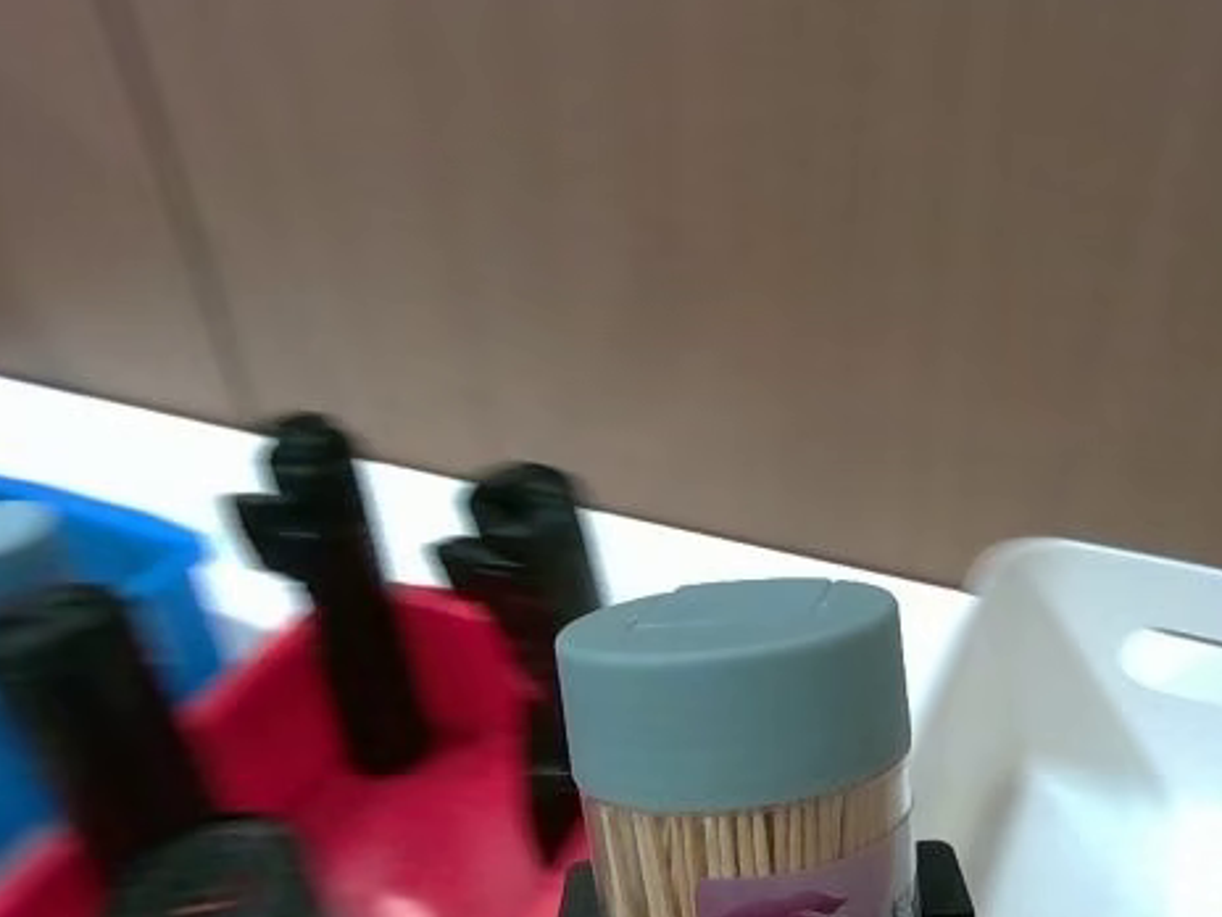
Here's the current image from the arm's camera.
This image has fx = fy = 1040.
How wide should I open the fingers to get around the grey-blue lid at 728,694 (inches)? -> 1.6
